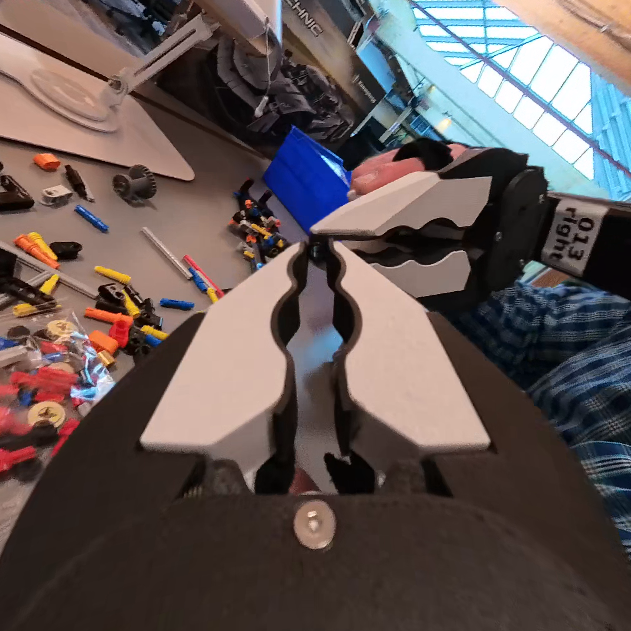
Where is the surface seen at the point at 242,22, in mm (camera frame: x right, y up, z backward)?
(-70, 282, -308)

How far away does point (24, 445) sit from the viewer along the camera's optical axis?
139 millimetres

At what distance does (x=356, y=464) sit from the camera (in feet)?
0.843

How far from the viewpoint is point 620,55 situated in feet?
10.244

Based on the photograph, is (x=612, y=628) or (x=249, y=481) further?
(x=249, y=481)

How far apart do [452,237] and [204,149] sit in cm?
43.3

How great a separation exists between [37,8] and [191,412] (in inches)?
24.16

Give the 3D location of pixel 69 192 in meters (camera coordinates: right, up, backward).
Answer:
(-0.169, 0.086, -0.233)

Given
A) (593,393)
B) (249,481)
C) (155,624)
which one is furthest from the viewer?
(593,393)

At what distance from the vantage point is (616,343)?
0.983 feet

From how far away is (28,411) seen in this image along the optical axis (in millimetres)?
146

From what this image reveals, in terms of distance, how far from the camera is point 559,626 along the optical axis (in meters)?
0.044

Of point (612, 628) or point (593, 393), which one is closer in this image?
point (612, 628)

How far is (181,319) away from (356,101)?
0.659m

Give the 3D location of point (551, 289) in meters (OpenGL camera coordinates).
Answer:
(0.271, 0.033, -0.401)

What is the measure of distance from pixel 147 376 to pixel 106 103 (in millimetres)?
409

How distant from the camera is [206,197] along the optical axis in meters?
0.392

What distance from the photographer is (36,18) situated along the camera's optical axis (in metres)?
0.383

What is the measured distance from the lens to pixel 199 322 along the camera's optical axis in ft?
0.302

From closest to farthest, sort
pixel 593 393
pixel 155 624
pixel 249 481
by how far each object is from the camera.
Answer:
pixel 155 624 < pixel 249 481 < pixel 593 393

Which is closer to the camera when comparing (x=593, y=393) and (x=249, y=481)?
(x=249, y=481)

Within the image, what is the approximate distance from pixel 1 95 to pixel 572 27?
16.335 feet

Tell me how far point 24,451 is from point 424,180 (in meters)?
0.193
